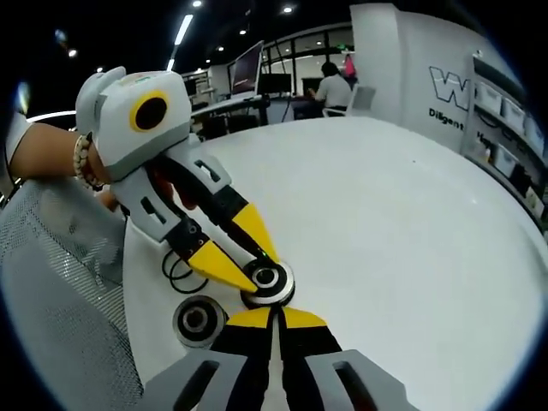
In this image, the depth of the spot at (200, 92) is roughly 306 centimetres.
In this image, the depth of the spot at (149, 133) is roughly 8 centimetres.
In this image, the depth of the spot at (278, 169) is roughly 30 centimetres.
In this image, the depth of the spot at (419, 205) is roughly 21 centimetres.
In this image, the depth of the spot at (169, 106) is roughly 8 centimetres.
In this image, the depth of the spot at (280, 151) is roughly 38 centimetres.
